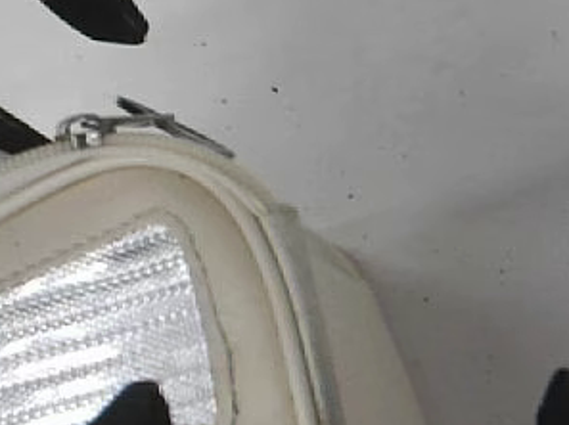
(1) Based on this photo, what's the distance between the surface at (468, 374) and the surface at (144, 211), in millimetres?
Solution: About 145 millimetres
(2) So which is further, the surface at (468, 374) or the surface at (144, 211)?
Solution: The surface at (468, 374)
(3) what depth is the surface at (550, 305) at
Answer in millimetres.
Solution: About 280 millimetres
